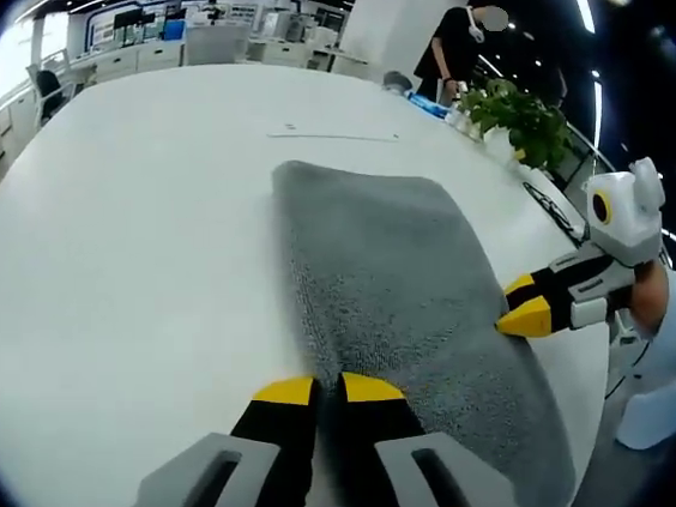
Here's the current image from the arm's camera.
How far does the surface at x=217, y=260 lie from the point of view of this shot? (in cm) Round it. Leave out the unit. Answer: 16
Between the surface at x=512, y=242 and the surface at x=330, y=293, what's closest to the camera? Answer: surface at x=330, y=293
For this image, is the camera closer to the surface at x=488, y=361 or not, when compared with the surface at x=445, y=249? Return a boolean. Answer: True
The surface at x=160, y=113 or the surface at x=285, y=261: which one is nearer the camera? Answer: surface at x=285, y=261
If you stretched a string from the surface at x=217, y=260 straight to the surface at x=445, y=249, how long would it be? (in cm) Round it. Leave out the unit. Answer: 17
